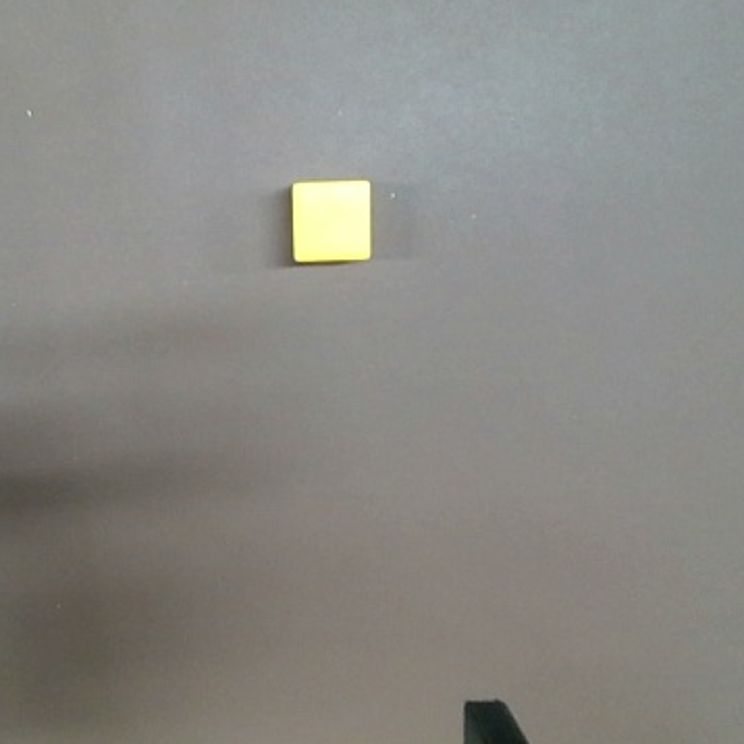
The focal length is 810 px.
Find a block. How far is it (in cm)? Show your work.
Position in the image: (329, 210)
Opposite edges: (331, 181), (331, 260)
Apparent size = 260 - 181 = 79 px
Actual size ≈ 5.0 cm
Depth = focal length · actual size / apparent size = 810 · 5.0 / 79 = 51.3 cm
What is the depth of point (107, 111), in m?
0.542
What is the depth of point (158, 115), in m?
0.542
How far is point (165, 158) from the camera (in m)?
0.550
